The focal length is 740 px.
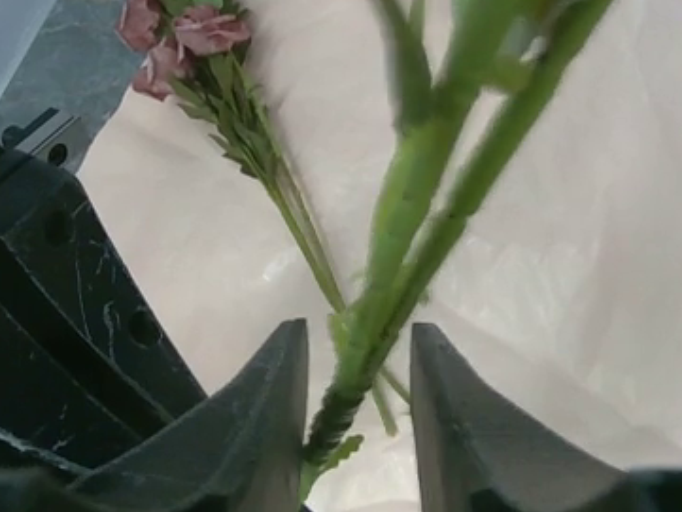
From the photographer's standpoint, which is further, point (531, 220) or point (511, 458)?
point (531, 220)

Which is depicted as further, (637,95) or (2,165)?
(637,95)

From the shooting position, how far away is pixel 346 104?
1.821 ft

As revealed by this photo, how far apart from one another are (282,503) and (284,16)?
0.545 metres

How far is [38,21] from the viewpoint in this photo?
694 mm

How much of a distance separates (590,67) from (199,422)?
16.38 inches

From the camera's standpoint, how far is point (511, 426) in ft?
0.299

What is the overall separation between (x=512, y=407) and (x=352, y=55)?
0.497 metres

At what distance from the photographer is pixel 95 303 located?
170mm

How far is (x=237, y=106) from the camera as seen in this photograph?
56.4 cm

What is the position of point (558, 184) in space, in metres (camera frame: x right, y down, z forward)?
(0.143, -0.047, 0.479)

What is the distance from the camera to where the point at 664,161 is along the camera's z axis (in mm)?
424

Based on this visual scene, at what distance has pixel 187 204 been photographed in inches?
23.13

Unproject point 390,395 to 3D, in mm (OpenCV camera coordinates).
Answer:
(33, 93, 497)

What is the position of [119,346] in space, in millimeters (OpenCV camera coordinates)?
(-51, 21, 174)

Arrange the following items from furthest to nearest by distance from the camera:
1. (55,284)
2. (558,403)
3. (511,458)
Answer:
1. (558,403)
2. (55,284)
3. (511,458)

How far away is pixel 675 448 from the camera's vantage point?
42.9 cm

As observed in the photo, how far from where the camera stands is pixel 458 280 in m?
0.498

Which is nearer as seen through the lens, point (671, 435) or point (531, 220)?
point (671, 435)

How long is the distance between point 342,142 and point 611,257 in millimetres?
209

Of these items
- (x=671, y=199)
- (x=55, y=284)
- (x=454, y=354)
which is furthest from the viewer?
(x=671, y=199)

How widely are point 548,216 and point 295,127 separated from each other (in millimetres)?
205

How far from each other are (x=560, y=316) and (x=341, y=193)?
179 millimetres
